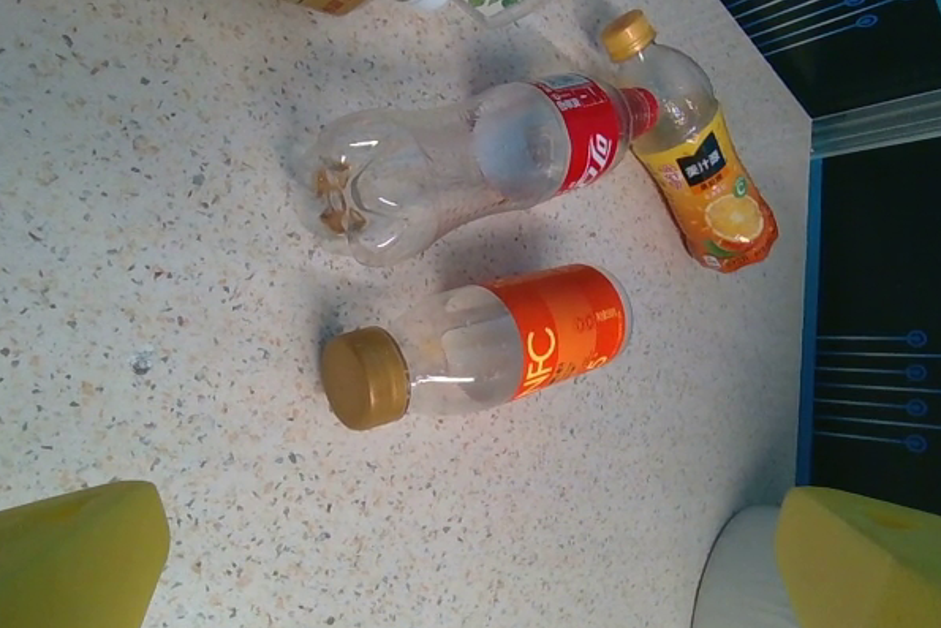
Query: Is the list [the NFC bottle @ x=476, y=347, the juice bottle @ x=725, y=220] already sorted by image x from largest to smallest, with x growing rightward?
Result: No.
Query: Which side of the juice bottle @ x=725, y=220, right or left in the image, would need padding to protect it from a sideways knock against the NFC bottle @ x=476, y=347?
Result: Left.
